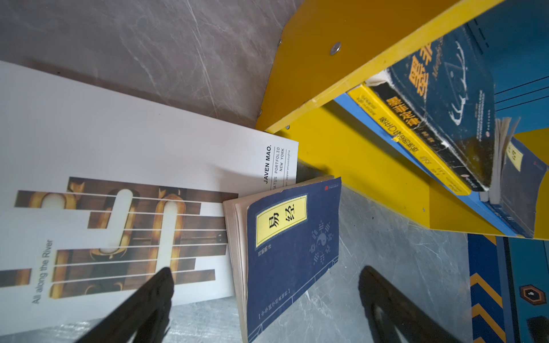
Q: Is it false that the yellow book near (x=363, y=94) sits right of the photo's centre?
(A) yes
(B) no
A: (B) no
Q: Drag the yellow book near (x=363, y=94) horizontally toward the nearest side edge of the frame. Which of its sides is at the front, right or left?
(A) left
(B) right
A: (B) right
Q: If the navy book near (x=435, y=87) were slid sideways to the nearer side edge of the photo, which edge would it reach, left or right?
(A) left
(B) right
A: (B) right
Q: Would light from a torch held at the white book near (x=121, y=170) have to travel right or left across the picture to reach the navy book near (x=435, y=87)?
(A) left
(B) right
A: (B) right
